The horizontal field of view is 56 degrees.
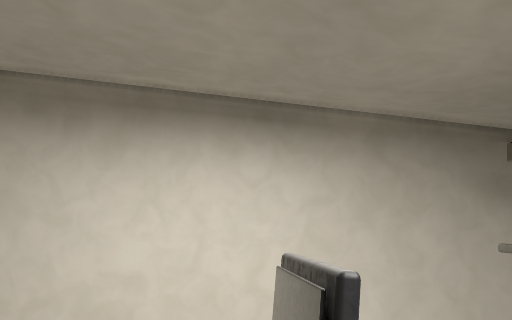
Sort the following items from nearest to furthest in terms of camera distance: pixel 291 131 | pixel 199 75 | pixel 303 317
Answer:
pixel 303 317
pixel 199 75
pixel 291 131

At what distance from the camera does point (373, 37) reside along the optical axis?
349.3 cm

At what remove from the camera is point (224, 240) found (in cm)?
513.7

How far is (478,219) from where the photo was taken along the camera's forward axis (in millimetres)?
5476

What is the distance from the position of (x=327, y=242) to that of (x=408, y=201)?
1038mm

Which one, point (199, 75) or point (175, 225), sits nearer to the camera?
point (199, 75)

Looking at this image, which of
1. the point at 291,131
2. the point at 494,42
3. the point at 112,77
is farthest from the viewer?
the point at 291,131

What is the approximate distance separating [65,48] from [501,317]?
208.14 inches

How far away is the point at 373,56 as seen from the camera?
151.51 inches

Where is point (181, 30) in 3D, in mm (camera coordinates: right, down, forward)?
(-566, -984, 3676)

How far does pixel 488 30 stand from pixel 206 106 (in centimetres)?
297.3

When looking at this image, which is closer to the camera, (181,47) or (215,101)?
(181,47)

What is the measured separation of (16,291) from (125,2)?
126.95 inches

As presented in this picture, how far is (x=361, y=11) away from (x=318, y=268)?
7.429 ft

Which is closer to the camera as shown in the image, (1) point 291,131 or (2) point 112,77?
(2) point 112,77

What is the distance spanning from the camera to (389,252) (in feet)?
17.427

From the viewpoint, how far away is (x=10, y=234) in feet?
16.121

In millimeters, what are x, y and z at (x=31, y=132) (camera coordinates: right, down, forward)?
(-2354, -288, 5076)

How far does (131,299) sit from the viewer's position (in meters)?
4.953

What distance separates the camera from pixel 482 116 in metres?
5.261

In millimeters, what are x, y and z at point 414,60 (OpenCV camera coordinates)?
(1262, -792, 3855)

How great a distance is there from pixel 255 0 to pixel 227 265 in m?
2.944

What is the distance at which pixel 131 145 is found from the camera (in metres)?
5.170
